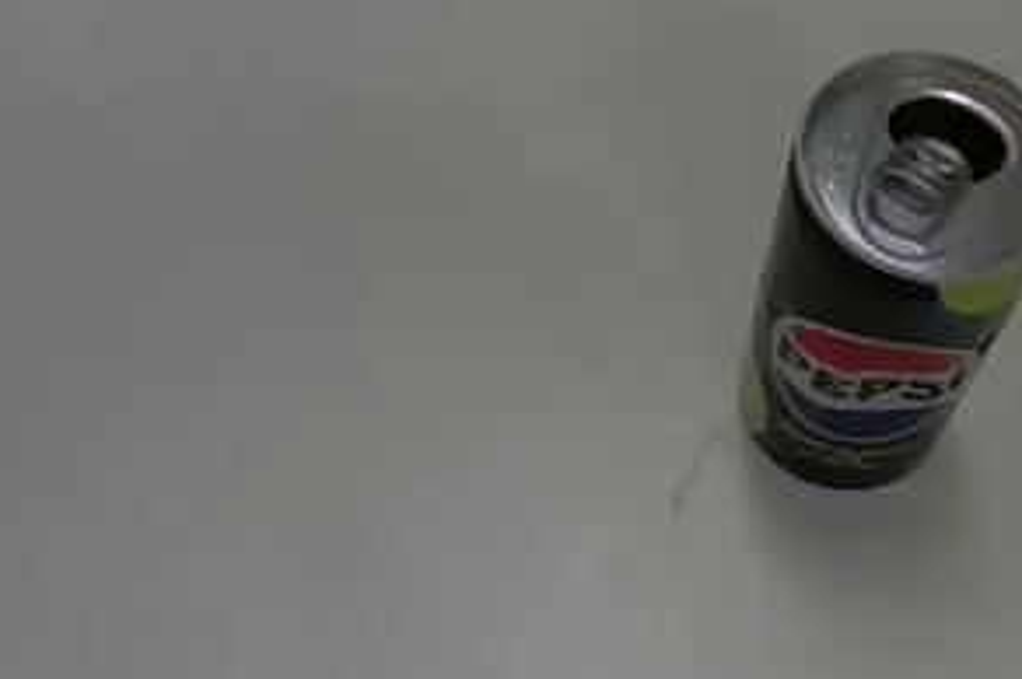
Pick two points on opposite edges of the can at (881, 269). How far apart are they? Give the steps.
True size ≈ 4.8 cm
Opposite edges: (774, 234), (1009, 312)
Apparent size = √((1009 - 774)² + (312 - 234)²) = 248 px
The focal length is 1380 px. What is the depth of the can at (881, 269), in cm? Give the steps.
Distance from the camera = focal length · true size / apparent size = 1380 · 4.8 / 248 = 26.7 cm
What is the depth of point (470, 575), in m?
0.315
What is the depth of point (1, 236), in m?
0.346
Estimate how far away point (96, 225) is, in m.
0.348
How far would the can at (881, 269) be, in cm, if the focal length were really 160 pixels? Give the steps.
Distance from the camera = focal length · true size / apparent size = 160 · 4.8 / 248 = 3.1 cm
